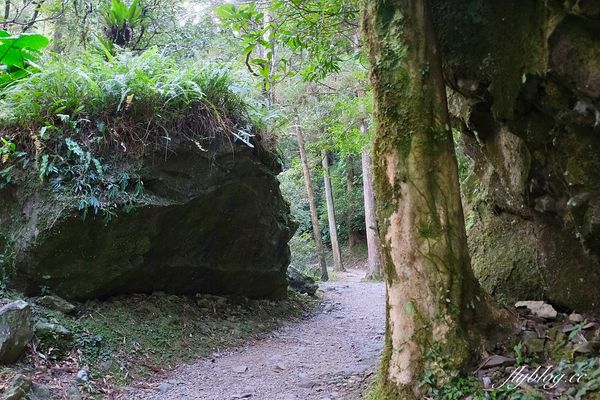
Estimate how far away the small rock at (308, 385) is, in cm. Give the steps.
Endpoints: (298, 384), (316, 384)
Real size ≈ 15.9 cm
Size in pixels = 316 - 298 = 18 px
Focal length ≈ 450 px
Distance = focal length · real size / size in pixels = 450 · 15.9 / 18 = 397.5 cm
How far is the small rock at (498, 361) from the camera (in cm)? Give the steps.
Endpoints: (482, 365), (514, 360)
Real size ≈ 20.4 cm
Size in pixels = √((514 - 482)² + (365 - 360)²) = 32 px
Distance = focal length · real size / size in pixels = 450 · 20.4 / 32 = 286.9 cm
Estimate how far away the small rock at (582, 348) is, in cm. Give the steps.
Endpoints: (573, 350), (593, 347)
Real size ≈ 12.2 cm
Size in pixels = √((593 - 573)² + (350 - 347)²) = 20 px
Distance = focal length · real size / size in pixels = 450 · 12.2 / 20 = 274.5 cm
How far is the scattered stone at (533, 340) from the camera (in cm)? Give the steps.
Endpoints: (533, 331), (533, 353)
Real size ≈ 14.7 cm
Size in pixels = 353 - 331 = 22 px
Distance = focal length · real size / size in pixels = 450 · 14.7 / 22 = 300.7 cm
